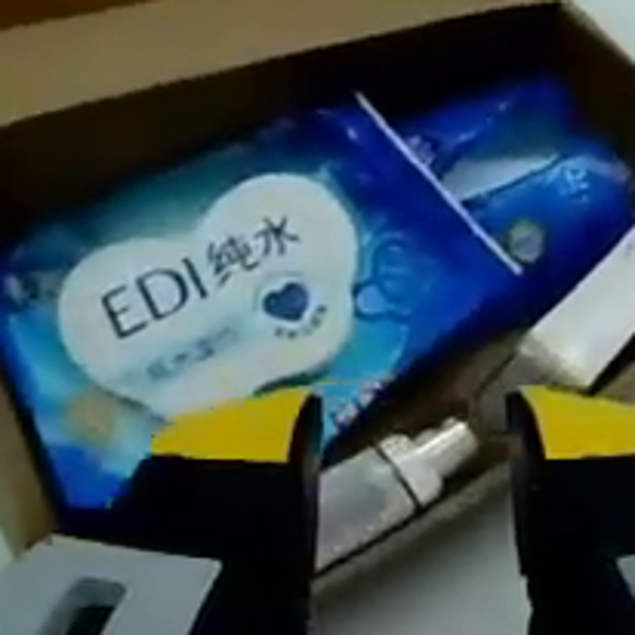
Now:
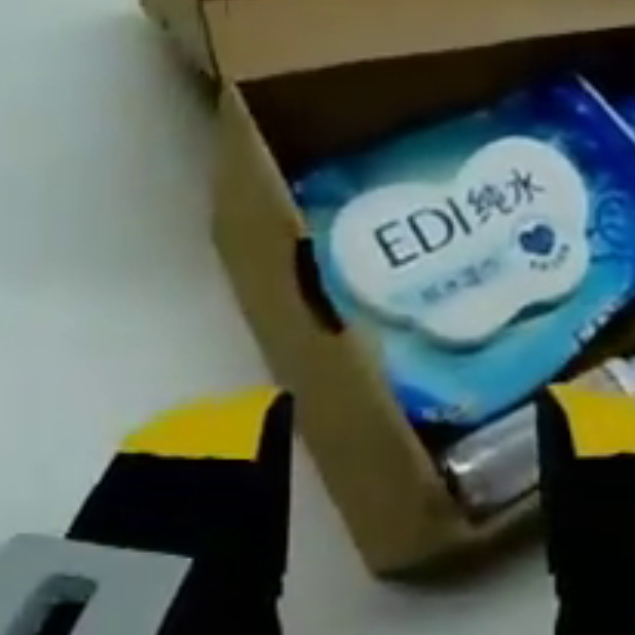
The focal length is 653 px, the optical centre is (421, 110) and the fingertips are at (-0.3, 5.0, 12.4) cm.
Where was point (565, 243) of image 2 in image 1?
[322, 304]
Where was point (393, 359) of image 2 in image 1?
[121, 442]
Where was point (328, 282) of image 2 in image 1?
[39, 360]
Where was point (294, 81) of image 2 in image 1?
out of view
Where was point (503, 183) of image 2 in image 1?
[251, 233]
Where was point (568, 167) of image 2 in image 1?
[336, 207]
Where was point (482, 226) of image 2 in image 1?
[221, 288]
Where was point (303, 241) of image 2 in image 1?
out of view
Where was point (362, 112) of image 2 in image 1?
[87, 160]
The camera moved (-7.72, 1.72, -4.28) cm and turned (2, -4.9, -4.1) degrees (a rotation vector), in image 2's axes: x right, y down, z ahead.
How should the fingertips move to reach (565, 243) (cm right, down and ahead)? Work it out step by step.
Match in image 1: (322, 304)
Lens distortion: small
With the camera's turn undone = (322, 304) rotated by (-2, 4.9, 4.1) degrees = (363, 321)
Disparity in x = 363 - 565 = -202 px
Pixels from centre = 363 - 421 = -58 px
Depth = (focal length * move right - pixels from centre * move ahead) / disparity = (653 * (-7.72) - (-58) * (-4.28)) / (-202) = (-5041.16 - 248.24) / (-202) = -5289.4 / (-202) = 26.2 cm
Right of the camera: about 5.9 cm
Down from the camera: about 5.5 cm
Offset = (right, down, depth) - fingertips = (5.9, 5.5, 26.2) - (-0.3, 5.0, 12.4) = (6.2, 0.5, 13.8) cm
If I closed now, would that point be between the fingertips? no
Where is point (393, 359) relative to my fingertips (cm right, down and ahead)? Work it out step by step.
Match in image 1: (121, 442)
Lens distortion: too large to triangulate
Depth by eye: about 21.3 cm
Right of the camera: about -1.0 cm
Down from the camera: about 8.5 cm
Offset = (right, down, depth) - fingertips = (-1.0, 8.5, 21.3) - (-0.3, 5.0, 12.4) = (-0.7, 3.5, 8.9) cm
If I closed now, would that point be between the fingertips? no
